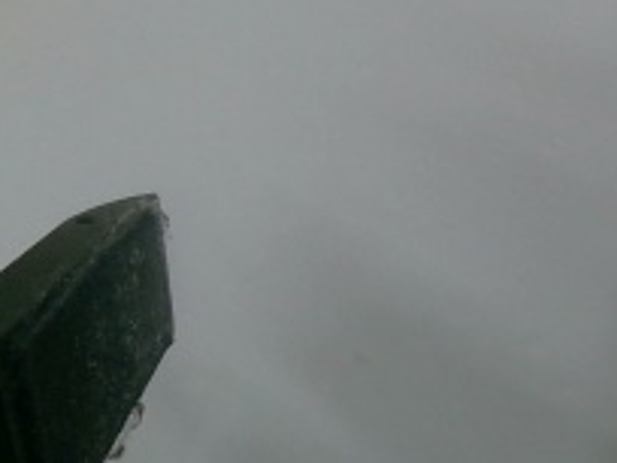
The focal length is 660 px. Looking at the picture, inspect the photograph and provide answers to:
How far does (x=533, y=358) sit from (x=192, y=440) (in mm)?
61

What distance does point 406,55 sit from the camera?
5.77 inches

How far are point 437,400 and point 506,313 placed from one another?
0.019 meters

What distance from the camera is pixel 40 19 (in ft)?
0.615

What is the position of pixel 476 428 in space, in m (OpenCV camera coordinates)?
(0.028, 0.032, 0.106)

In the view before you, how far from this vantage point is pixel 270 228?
0.135 meters

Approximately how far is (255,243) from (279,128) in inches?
1.11

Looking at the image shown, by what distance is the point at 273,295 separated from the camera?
0.128 m

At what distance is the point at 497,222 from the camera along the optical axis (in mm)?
122

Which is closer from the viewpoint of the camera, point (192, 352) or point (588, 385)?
point (588, 385)

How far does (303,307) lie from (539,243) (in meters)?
0.045

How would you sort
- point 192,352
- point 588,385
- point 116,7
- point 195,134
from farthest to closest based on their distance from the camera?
point 116,7
point 195,134
point 192,352
point 588,385

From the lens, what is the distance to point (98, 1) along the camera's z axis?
7.29 inches

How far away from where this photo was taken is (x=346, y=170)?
137 mm

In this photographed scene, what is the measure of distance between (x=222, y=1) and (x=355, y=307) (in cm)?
9.4

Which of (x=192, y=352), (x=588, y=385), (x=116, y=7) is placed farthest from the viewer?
(x=116, y=7)

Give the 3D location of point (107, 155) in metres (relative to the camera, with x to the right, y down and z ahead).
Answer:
(-0.045, -0.018, 0.157)

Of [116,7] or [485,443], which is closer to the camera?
[485,443]

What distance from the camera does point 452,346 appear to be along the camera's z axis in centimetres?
11.4

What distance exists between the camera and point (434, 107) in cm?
13.8

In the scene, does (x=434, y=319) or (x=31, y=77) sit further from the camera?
(x=31, y=77)

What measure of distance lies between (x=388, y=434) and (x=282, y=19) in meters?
0.103

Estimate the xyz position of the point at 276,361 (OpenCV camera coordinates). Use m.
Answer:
(-0.005, 0.023, 0.122)
